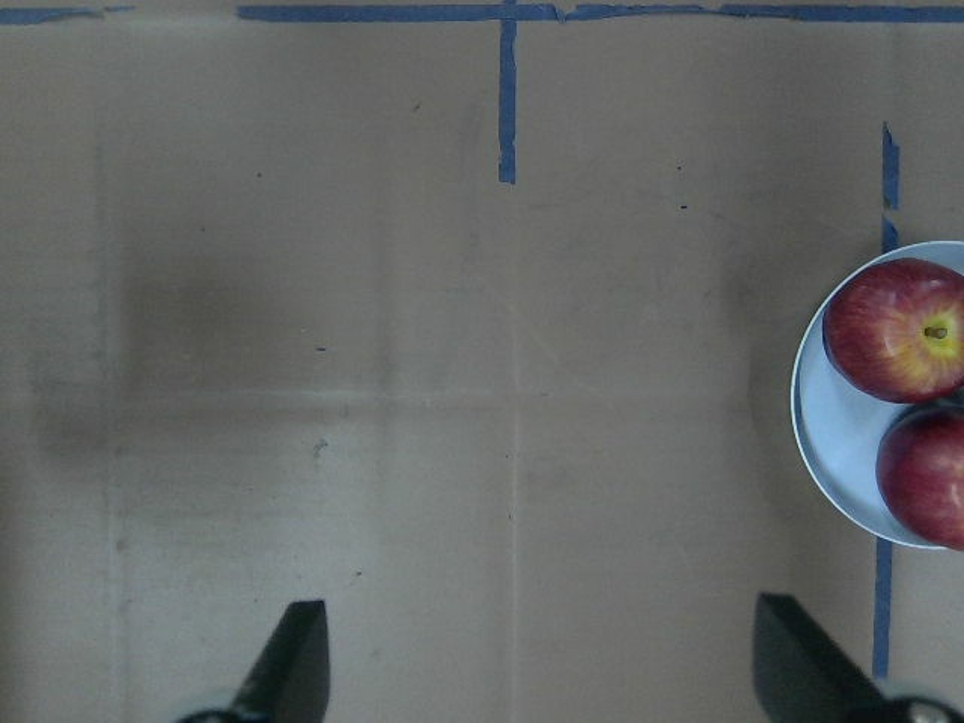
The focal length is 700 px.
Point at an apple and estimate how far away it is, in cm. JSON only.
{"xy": [895, 317], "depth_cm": 35.7}
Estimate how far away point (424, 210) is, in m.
0.423
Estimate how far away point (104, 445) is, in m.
0.426
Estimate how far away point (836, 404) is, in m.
0.419
